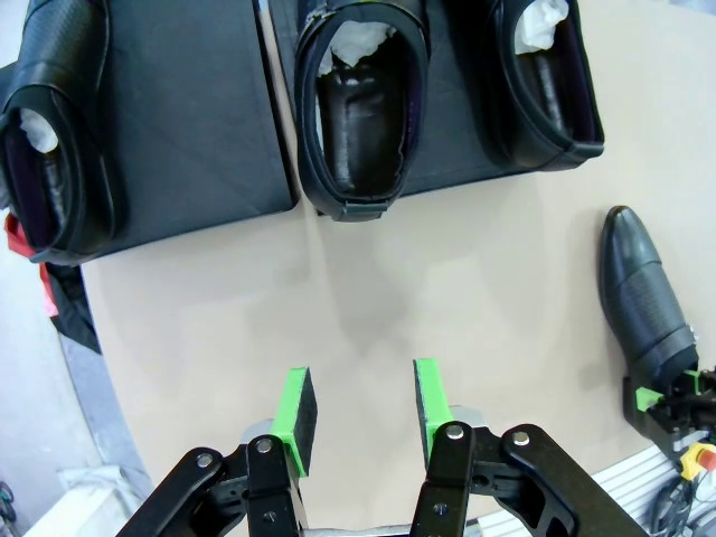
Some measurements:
**Question:** Could you check which is nearer to the camera, pixel (459, 159) or pixel (335, 208)?
**Answer:** pixel (335, 208)

**Question:** Estimate depth: pixel (403, 346).
**Answer:** ~15 inches

**Question:** is pixel (56, 158) more distant from the lens than pixel (31, 297)
(yes/no)
**Answer:** no

**Question:** Compute the depth of pixel (411, 346) in camera coordinates.
**Answer:** ~15 inches

